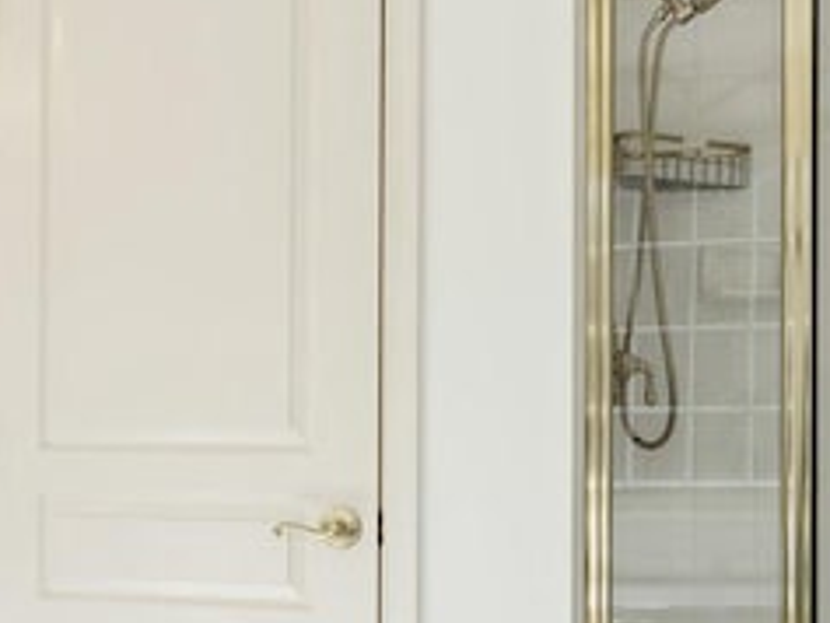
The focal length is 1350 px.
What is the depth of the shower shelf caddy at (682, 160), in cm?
233.4
